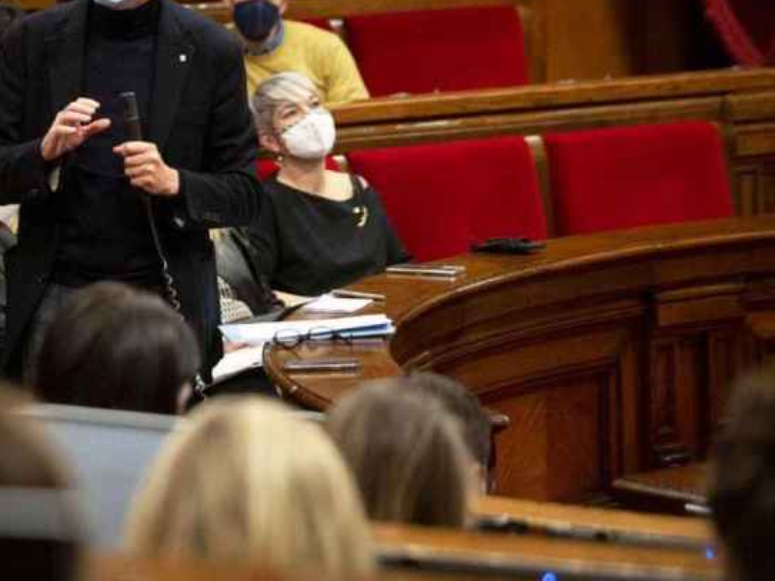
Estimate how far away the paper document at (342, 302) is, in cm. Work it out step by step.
Opposite edges: (303, 303), (375, 303)
True span ≈ 13.1 cm
Span in the image = 375 − 303 = 72 px
Focal length ≈ 4820 px
Distance from the camera = focal length × true span / span in the image = 4820 × 13.1 / 72 = 877.0 cm
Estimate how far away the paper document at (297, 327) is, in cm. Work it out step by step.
Opposite edges: (222, 334), (392, 324)
True span ≈ 29.8 cm
Span in the image = √((392 − 222)² + (334 − 324)²) = 170 px
Distance from the camera = focal length × true span / span in the image = 4820 × 29.8 / 170 = 844.9 cm
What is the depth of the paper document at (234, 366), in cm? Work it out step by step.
Opposite edges: (211, 371), (264, 352)
True span ≈ 9.6 cm
Span in the image = √((264 − 211)² + (371 − 352)²) = 56 px
Distance from the camera = focal length × true span / span in the image = 4820 × 9.6 / 56 = 826.3 cm
